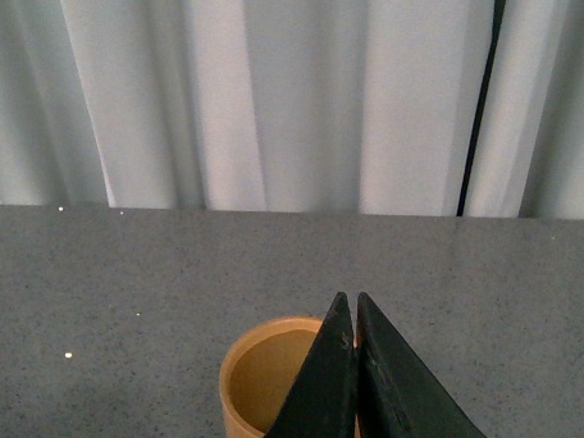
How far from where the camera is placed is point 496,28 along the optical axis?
0.513 m

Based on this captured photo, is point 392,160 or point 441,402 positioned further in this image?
point 392,160

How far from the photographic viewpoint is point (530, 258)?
0.553 metres

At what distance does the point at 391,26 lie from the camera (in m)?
0.492

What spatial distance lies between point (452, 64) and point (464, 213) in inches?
8.05

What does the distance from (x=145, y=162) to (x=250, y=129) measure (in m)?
0.140

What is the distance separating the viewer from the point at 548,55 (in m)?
0.500

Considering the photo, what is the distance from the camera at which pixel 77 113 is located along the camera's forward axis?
0.622 meters

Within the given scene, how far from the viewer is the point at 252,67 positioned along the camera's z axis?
517 millimetres

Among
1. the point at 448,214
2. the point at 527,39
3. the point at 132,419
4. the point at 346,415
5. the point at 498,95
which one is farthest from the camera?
the point at 448,214

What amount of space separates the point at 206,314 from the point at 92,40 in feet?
0.984

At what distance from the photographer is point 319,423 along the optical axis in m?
0.067

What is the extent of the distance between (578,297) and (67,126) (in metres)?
0.618

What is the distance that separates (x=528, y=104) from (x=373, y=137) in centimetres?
16.6

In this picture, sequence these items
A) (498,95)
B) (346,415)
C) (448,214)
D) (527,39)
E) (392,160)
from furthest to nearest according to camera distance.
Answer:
1. (448,214)
2. (392,160)
3. (498,95)
4. (527,39)
5. (346,415)

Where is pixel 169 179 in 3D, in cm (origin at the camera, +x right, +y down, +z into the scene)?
(-15.2, -4.9, 63.6)

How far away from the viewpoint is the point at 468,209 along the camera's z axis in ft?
2.072

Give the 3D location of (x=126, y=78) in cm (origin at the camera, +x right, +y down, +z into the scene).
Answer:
(-17.9, -15.1, 54.2)

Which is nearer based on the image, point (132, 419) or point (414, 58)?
point (132, 419)

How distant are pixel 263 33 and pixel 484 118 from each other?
263 mm

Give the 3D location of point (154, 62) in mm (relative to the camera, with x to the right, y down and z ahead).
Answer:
(-151, -173, 552)

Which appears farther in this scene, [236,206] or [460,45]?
[236,206]

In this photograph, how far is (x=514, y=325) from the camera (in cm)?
47.2
